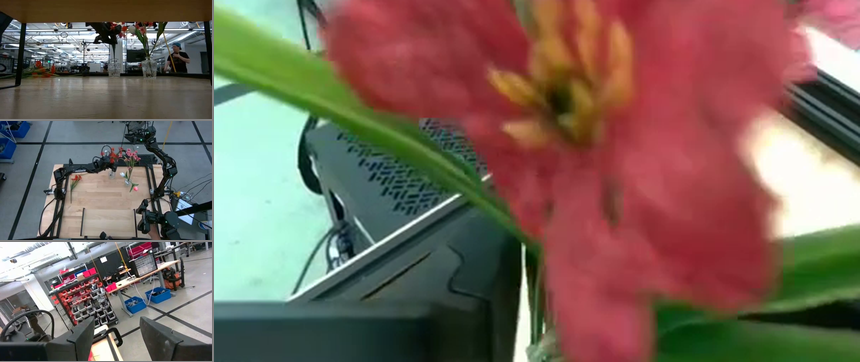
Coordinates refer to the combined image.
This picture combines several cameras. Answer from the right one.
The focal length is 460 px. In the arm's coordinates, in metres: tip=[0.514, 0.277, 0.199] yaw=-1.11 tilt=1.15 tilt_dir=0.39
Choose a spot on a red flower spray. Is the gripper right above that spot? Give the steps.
Red flower spray: pixel (551, 99)
Spot straight below the gripper: (556, 196)
Gap right in the image ≈ -0.011 m
Gap up in the image ≈ -0.013 m, ignoring height (the point only appears above the landing spot because of the viewpoint)
Image right, in the arm's axes = (cos(yaw), sin(yaw)) = (cos(-1.11), sin(-1.11)) = (0.445, -0.896)
Image up, in the arm's axes = (-sin(yaw), cos(yaw)) = (0.896, 0.445)
Move = gap right · image right + gap up · image up = -0.011 · (0.445, -0.896) + (-0.013) · (0.896, 0.445) = (-0.017, 0.004) m
New position = tip + move = (0.514, 0.277) + (-0.017, 0.004) = (0.497, 0.281) m
Distance to move = √((-0.017)² + 0.004²) = 0.017 m
Lined up (within 0.02 m)? 0.017 < 0.02, so yes
